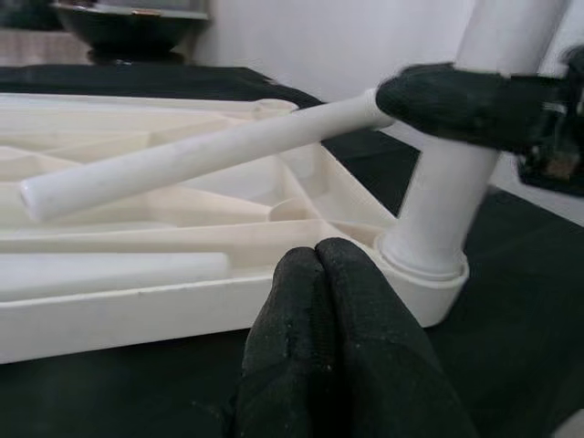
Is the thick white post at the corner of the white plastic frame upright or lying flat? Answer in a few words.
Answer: Roughly upright.
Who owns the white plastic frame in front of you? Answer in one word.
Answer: Unknown
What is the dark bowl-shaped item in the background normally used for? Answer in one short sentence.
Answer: A bowl is normally used for holding food or other items.
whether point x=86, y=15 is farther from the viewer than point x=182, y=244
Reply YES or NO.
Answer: YES
